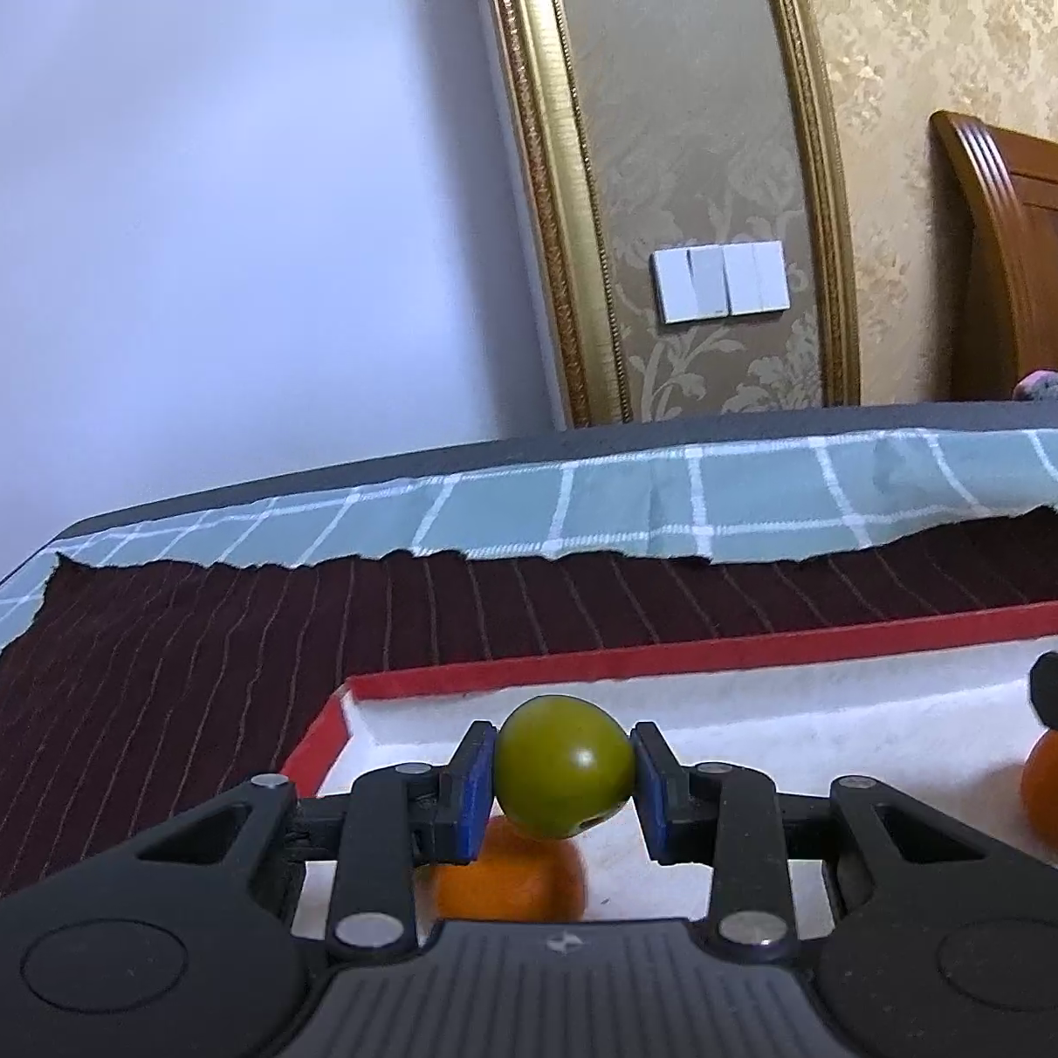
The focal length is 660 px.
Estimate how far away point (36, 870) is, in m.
0.201
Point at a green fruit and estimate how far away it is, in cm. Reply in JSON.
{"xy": [561, 766], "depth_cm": 13.1}
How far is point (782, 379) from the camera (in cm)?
79.7
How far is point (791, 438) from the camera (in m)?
0.460
